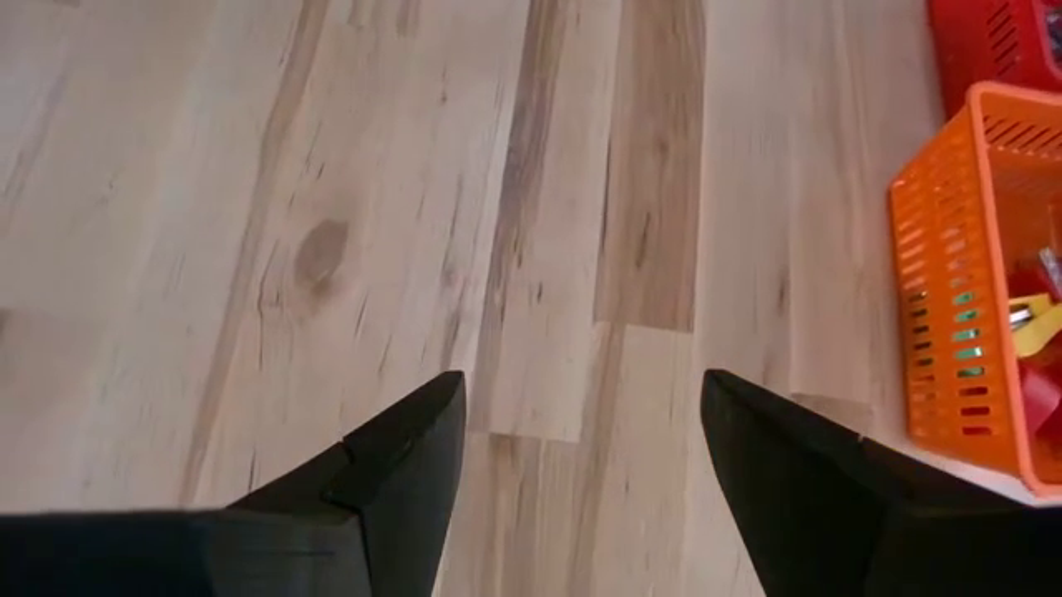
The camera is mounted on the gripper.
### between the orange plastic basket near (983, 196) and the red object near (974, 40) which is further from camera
the red object

